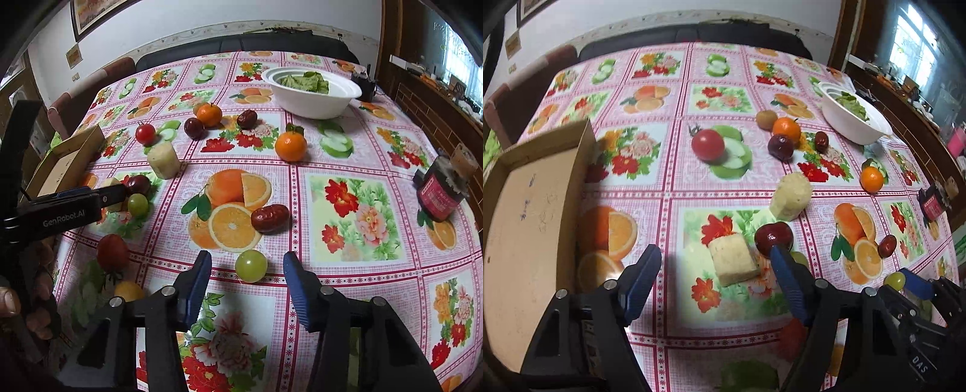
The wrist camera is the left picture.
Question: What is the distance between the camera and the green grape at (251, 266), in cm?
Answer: 11.4cm

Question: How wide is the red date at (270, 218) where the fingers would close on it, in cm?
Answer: 2.0cm

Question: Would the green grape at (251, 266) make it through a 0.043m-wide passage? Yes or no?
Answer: yes

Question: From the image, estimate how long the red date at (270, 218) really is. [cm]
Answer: 3.1cm

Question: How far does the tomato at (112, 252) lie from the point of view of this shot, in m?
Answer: 0.119m

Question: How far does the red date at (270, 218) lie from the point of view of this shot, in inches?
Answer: 5.4in

